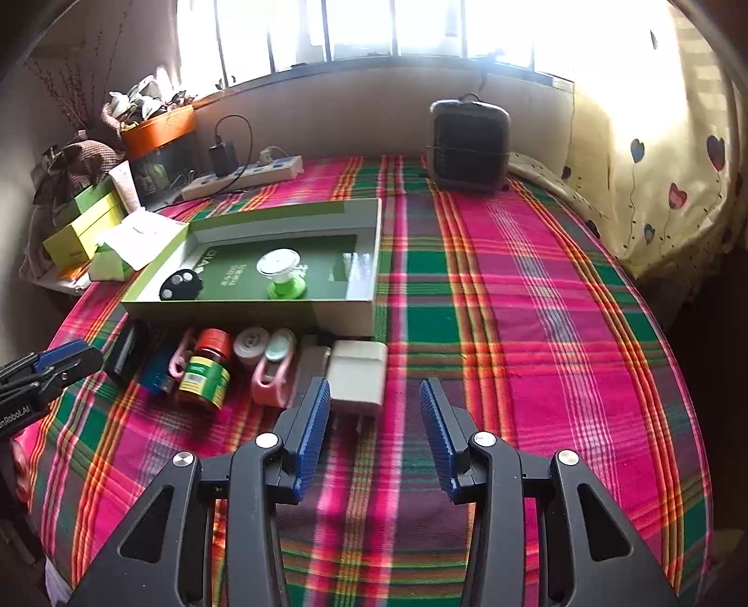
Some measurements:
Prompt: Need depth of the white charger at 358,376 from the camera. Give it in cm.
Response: Roughly 15.8 centimeters

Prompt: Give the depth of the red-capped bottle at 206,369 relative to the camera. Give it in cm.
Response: Roughly 15.4 centimeters

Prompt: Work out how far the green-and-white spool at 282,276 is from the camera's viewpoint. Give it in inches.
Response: Roughly 8.2 inches

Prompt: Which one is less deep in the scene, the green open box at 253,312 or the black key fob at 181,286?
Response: The green open box

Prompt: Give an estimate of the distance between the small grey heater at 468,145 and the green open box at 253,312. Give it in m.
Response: Roughly 0.342 meters

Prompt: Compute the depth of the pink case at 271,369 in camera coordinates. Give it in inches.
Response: Roughly 6.6 inches

